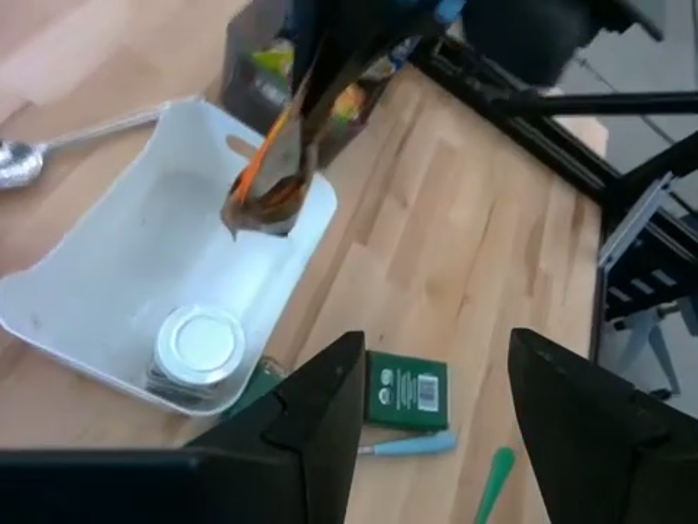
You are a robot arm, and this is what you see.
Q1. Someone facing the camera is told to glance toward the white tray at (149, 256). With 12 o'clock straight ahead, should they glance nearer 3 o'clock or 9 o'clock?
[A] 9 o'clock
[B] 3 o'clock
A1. B

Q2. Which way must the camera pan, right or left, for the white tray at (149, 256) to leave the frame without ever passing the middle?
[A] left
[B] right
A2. B

